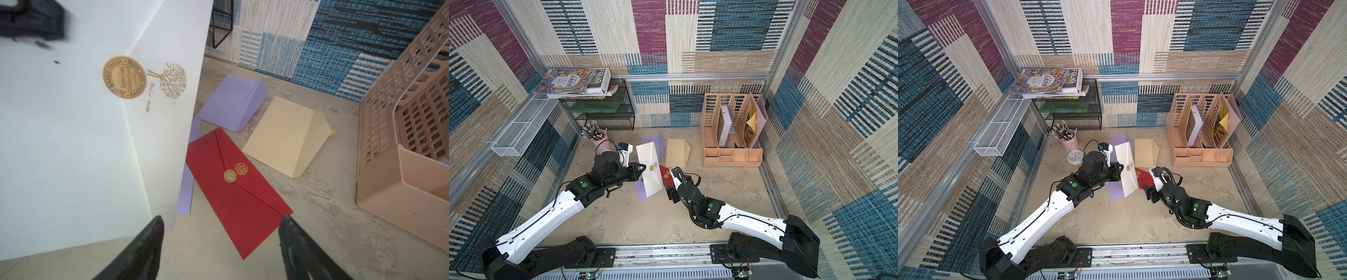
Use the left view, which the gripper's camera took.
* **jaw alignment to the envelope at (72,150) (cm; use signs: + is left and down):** +9.4, -3.8
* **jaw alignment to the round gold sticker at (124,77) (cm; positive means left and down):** +6.7, -7.5
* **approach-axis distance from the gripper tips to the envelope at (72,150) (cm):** 2.2
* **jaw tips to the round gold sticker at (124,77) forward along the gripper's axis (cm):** 5.1
